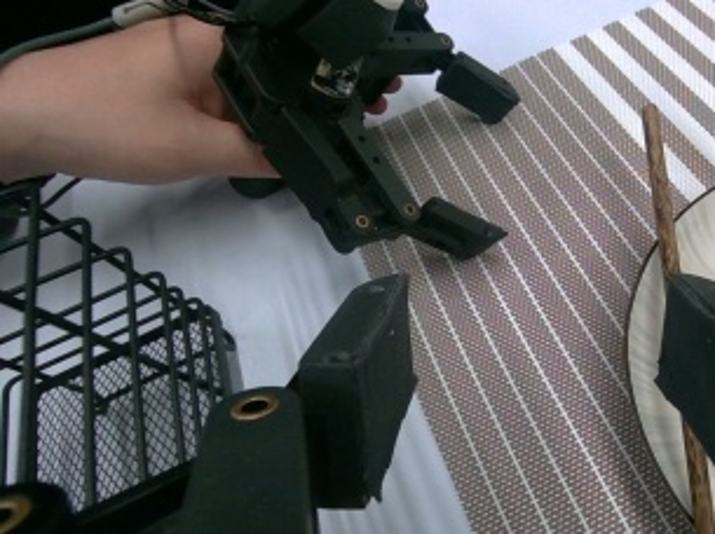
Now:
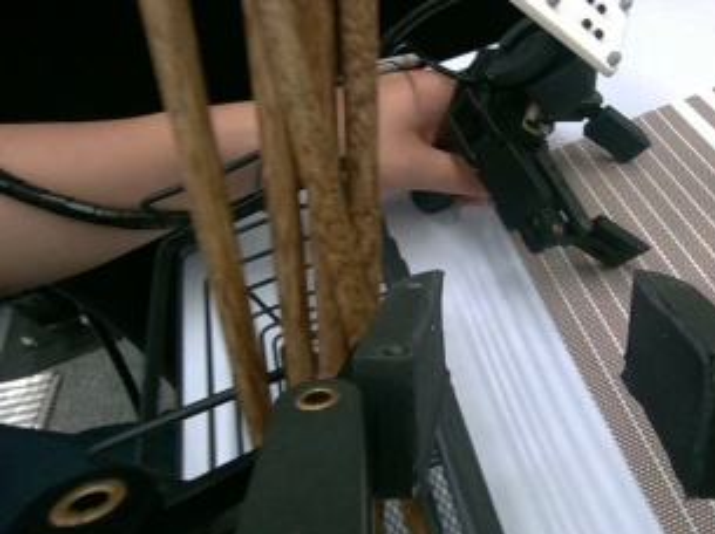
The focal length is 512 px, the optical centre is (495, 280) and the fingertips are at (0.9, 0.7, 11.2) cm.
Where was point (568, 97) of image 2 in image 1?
[355, 42]
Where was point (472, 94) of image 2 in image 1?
[231, 43]
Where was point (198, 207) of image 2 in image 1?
out of view
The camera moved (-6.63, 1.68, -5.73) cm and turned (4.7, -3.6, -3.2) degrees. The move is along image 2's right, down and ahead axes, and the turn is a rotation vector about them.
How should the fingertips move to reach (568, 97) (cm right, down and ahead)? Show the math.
Same point in image 1: (355, 42)
Lens distortion: small
With the camera's turn undone = (355, 42) rotated by (-4.7, 3.6, 3.2) degrees = (405, 88)
Parallax in x = 405 - 568 = -163 px
Pixels from centre = 405 - 495 = -90 px
Depth = (focal length · move right - pixels from centre · move ahead) / parallax = (512 · (-6.63) - (-90) · (-5.73)) / (-163) = (-3394.56 - 515.7) / (-163) = -3910.26 / (-163) = 24.0 cm
Right of the camera = (x - centre x) · depth / focal length = (568 - 495) · 24.0 / 512 = 3.4 cm
Down from the camera = (y - centre y) · depth / focal length = (97 - 280) · 24.0 / 512 = -8.6 cm
From the fingertips = (right, down, depth) - fingertips = (3.4, -8.6, 24.0) - (0.9, 0.7, 11.2) = (2.5, -9.3, 12.8) cm
Between the fingers? no
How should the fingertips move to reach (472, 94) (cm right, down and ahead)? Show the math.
Same point in image 1: (231, 43)
Lens distortion: small
With the camera's turn undone = (231, 43) rotated by (-4.7, 3.6, 3.2) degrees = (290, 86)
Parallax in x = 290 - 472 = -182 px
Pixels from centre = 290 - 495 = -205 px
Depth = (focal length · move right - pixels from centre · move ahead) / parallax = (512 · (-6.63) - (-205) · (-5.73)) / (-182) = (-3394.56 - 1174.65) / (-182) = -4569.21 / (-182) = 25.1 cm
Right of the camera = (x - centre x) · depth / focal length = (472 - 495) · 25.1 / 512 = -1.1 cm
Down from the camera = (y - centre y) · depth / focal length = (94 - 280) · 25.1 / 512 = -9.1 cm
From the fingertips = (right, down, depth) - fingertips = (-1.1, -9.1, 25.1) - (0.9, 0.7, 11.2) = (-2.0, -9.8, 13.9) cm
Between the fingers? no
